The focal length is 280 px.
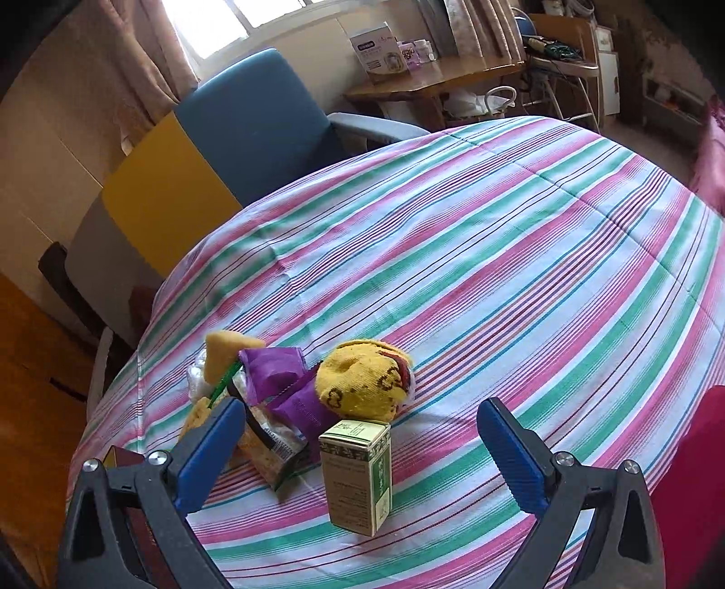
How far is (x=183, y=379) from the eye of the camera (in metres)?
0.31

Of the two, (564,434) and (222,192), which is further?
(222,192)

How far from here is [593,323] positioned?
0.516 ft

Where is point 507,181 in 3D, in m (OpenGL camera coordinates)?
(0.174, 0.161, -0.269)

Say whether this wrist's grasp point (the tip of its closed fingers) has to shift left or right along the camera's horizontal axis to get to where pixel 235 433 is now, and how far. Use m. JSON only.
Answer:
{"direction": "left", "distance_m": 0.052}

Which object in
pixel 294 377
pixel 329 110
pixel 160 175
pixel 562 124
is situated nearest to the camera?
pixel 294 377

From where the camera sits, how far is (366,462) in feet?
0.41

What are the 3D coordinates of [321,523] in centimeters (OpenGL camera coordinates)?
(-2.9, -15.3, -16.4)

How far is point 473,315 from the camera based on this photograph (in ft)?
0.68

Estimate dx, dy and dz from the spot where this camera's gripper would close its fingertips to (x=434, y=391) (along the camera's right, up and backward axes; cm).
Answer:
(5.2, -1.7, -6.0)

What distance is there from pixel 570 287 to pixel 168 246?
0.98 meters

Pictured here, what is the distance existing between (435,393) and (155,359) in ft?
1.44

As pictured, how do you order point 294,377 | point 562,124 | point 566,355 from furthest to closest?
1. point 562,124
2. point 294,377
3. point 566,355

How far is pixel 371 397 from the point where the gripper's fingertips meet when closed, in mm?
21

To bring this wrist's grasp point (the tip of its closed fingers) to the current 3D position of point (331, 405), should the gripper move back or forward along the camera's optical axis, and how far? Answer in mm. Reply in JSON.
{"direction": "forward", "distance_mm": 32}

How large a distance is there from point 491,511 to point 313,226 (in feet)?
1.18

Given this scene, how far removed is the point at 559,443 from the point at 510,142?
1.282 ft

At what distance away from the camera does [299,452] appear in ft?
0.62

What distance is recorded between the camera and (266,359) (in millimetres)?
219

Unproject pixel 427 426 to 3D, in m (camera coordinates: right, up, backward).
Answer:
(0.046, -0.076, -0.177)

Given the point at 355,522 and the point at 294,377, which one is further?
the point at 294,377

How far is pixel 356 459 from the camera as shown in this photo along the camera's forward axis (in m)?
0.13

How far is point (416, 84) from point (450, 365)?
2.572ft

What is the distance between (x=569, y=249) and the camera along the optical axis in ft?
0.64

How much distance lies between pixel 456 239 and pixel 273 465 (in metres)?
0.26

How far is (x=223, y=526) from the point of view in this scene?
0.600 feet

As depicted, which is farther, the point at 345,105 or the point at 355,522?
the point at 345,105
